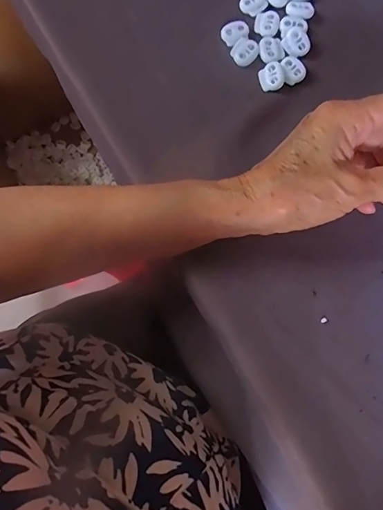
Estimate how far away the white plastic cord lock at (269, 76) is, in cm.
32.2
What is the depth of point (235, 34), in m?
0.33
